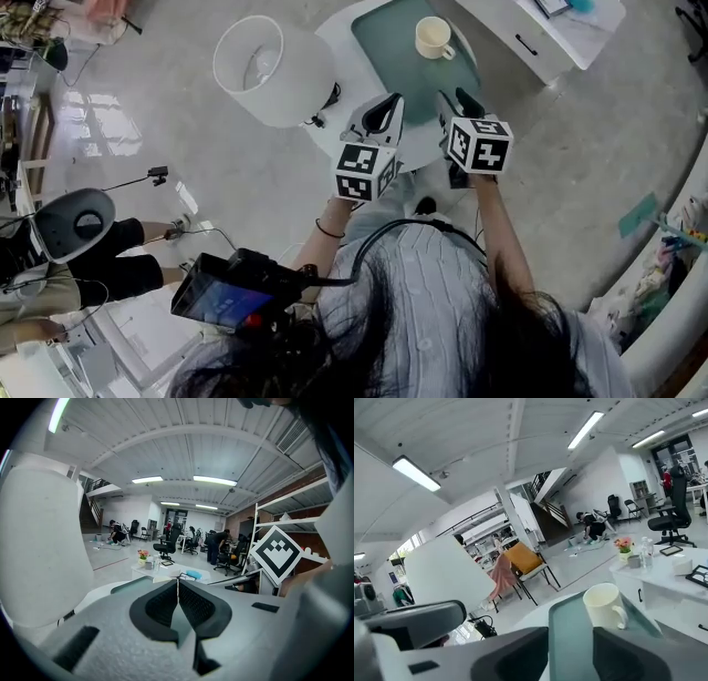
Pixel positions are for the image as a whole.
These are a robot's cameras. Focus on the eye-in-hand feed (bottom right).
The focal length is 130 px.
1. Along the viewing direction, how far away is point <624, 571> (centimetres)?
73.9 cm
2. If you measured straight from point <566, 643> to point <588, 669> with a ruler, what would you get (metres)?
0.094 m
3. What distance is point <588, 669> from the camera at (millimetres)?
155 mm
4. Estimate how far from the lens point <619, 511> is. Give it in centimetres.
408.8 cm
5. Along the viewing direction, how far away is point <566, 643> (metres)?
0.246 m
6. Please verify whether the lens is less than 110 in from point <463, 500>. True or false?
false
